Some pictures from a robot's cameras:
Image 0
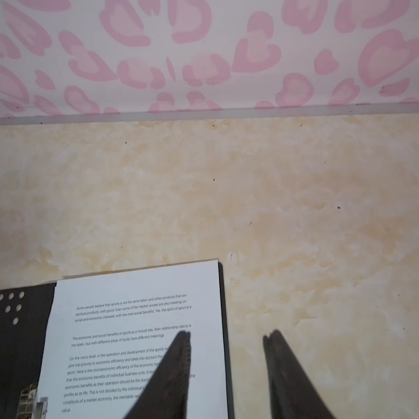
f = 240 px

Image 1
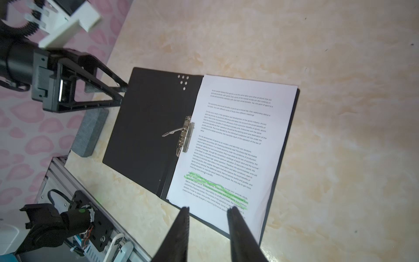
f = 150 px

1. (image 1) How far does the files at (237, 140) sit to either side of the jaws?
Right: 6.8 centimeters
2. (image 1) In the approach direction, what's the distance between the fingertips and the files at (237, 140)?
21.1 centimeters
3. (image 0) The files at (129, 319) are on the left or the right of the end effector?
Left
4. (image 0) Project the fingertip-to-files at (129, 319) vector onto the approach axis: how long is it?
13.4 centimeters
